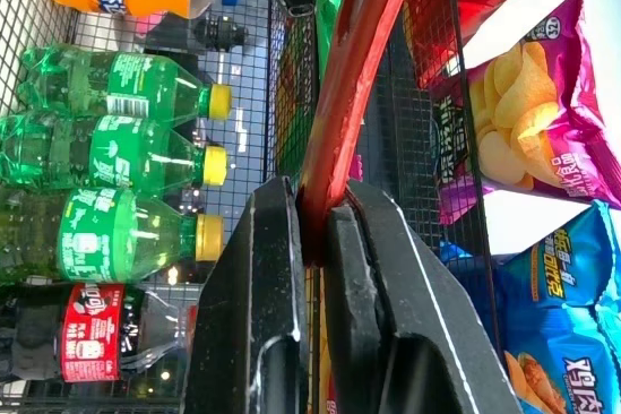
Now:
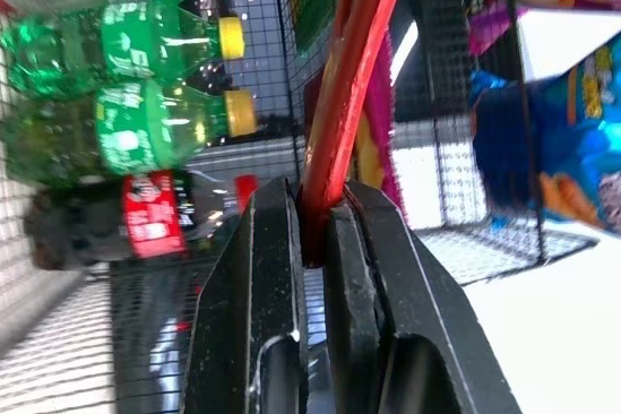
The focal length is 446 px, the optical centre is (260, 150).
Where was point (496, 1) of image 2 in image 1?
[464, 176]
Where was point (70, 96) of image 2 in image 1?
[43, 191]
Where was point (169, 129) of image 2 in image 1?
[133, 240]
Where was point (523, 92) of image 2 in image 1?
[488, 262]
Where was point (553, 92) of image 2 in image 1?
[516, 266]
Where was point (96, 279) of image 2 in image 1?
[5, 406]
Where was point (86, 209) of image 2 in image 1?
[21, 312]
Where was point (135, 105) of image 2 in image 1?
[105, 209]
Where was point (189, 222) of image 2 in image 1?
[129, 347]
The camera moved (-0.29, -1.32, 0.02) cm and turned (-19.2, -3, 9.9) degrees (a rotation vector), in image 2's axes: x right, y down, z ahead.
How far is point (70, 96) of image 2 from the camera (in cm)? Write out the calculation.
Match in image 1: (43, 191)
Lens distortion: small
Corrected for the turn = (43, 191) rotated by (19.2, 3, -9.9) degrees = (66, 76)
Parallax in y = 76 - 96 = -20 px
Pixels from centre = 76 - 150 = -74 px
Depth = (focal length * move down - pixels from centre * move ahead) / parallax = (446 * (-1.32) - (-74) * 0.02) / (-20) = (-588.72 - (-1.48)) / (-20) = -587.24 / (-20) = 29.4 cm
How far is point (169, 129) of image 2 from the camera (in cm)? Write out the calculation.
Match in image 1: (133, 240)
Lens distortion: small
Corrected for the turn = (133, 240) rotated by (19.2, 3, -9.9) degrees = (164, 107)
Parallax in y = 107 - 129 = -22 px
Pixels from centre = 107 - 150 = -43 px
Depth = (focal length * move down - pixels from centre * move ahead) / parallax = (446 * (-1.32) - (-43) * 0.02) / (-22) = (-588.72 - (-0.86)) / (-22) = -587.86 / (-22) = 26.7 cm
